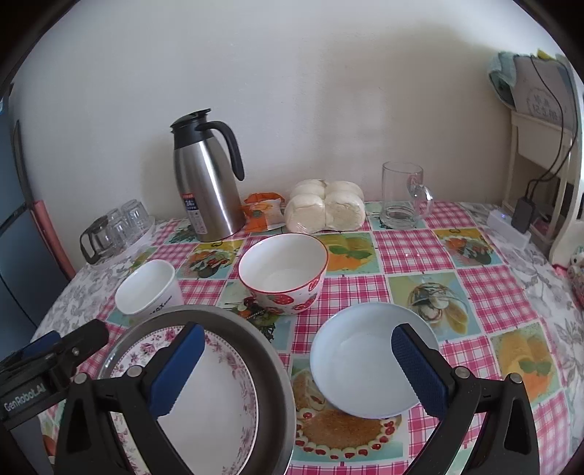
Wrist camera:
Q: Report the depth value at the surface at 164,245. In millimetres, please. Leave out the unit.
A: 493
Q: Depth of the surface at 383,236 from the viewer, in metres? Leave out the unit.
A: 0.384
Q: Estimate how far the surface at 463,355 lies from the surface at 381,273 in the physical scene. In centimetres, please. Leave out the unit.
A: 17.0
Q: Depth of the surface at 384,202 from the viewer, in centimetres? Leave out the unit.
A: 41.1
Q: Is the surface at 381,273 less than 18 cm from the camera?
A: no
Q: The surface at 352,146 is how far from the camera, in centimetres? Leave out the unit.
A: 47.0
